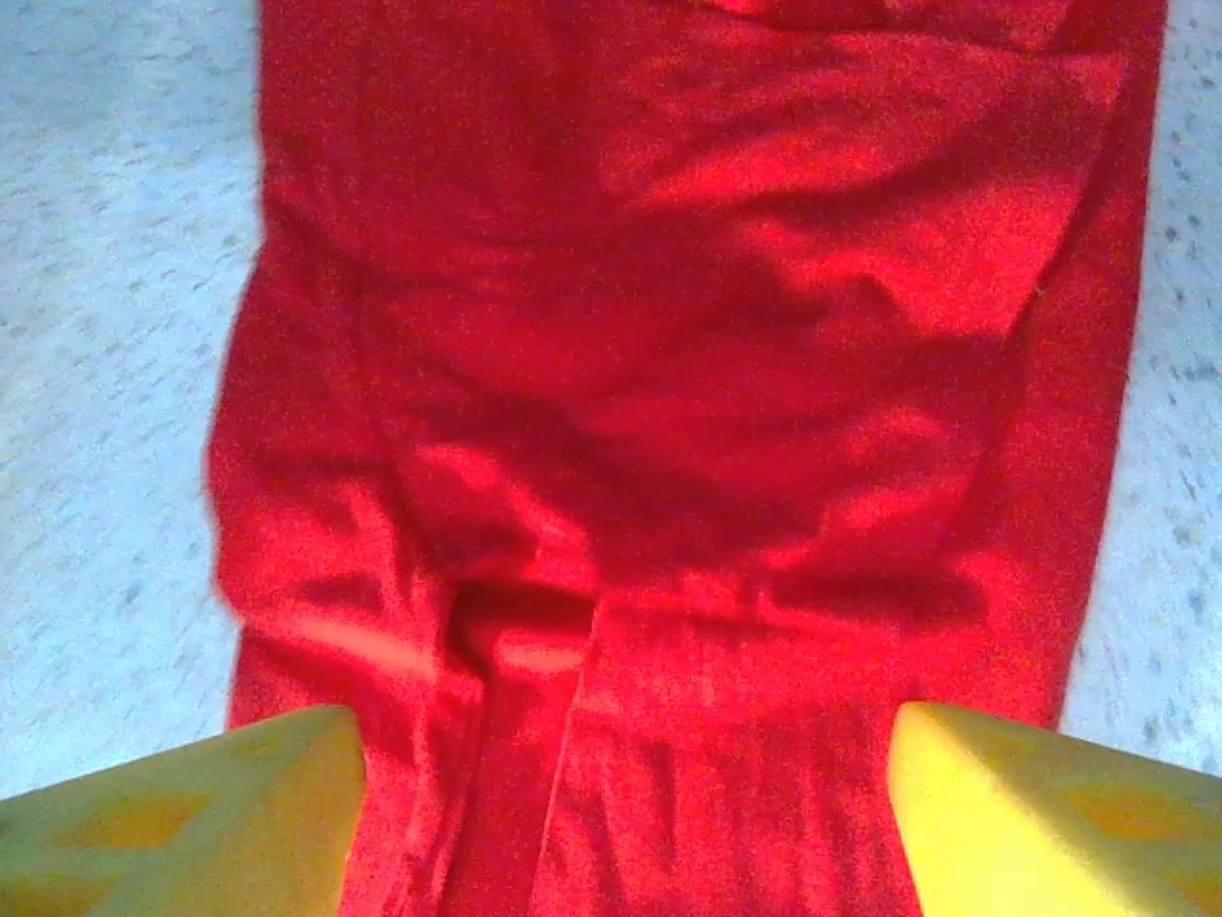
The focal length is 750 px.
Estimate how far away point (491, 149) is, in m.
0.229
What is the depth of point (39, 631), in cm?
26.0
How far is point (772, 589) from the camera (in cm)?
21.0
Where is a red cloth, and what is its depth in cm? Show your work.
Pixel: (663, 438)
Edges: (210, 458), (1112, 458)
Size in pixels = 1112 - 210 = 902 px
Actual size ≈ 25.7 cm
Depth = focal length × actual size / size in pixels = 750 × 25.7 / 902 = 21.4 cm
